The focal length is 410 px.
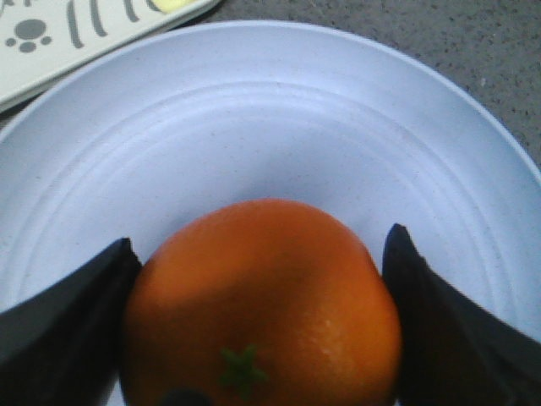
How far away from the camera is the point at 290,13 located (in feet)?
0.706

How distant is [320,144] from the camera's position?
0.184 meters

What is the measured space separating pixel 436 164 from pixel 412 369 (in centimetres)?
10.1

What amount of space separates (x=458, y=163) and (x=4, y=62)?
207 mm

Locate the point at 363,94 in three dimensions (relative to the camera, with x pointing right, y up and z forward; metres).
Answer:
(0.040, 0.039, 0.179)

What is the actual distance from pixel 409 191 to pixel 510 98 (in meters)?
0.077

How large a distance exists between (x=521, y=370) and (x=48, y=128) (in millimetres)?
164

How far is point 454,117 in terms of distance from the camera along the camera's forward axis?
0.548ft

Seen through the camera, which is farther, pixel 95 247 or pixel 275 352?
pixel 95 247

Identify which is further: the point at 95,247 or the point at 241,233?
the point at 95,247

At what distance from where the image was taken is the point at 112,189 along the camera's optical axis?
0.171 meters

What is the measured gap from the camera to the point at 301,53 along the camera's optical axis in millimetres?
177

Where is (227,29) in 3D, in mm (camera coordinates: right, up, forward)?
(-18, 63, 171)

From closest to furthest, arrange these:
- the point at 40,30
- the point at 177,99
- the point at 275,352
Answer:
the point at 275,352 < the point at 177,99 < the point at 40,30

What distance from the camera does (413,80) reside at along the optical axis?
0.170m

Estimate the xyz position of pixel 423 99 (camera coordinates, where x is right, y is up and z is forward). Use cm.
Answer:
(6.2, 3.5, 17.1)

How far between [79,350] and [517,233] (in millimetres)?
151

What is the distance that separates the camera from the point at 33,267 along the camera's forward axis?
0.515ft

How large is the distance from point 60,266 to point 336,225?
0.113 m

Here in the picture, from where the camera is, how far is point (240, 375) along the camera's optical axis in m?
0.081

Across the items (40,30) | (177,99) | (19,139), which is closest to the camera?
(19,139)

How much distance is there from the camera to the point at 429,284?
9.0cm

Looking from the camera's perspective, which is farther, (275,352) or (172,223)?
(172,223)
